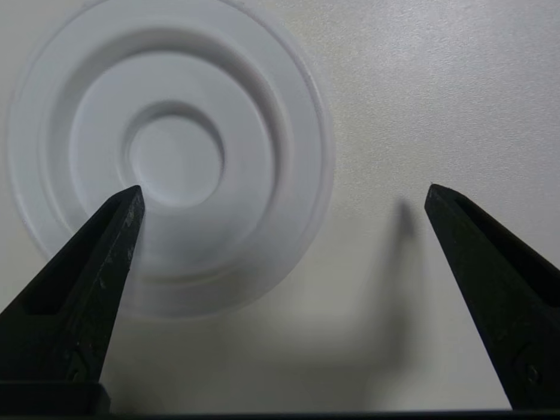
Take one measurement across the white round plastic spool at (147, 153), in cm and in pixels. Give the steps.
Physical size: about 10.2 cm
Edge pixels: (9, 153), (332, 153)
Apparent size = 332 - 9 = 323 px
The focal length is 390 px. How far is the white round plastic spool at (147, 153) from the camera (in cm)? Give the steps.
Distance = focal length * physical size / apparent size = 390 * 10.2 / 323 = 12.3 cm
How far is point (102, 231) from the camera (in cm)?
9.9
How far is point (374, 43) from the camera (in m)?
0.136
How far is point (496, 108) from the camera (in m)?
0.133
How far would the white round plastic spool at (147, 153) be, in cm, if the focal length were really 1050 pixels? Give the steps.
Distance = focal length * physical size / apparent size = 1050 * 10.2 / 323 = 33.2 cm
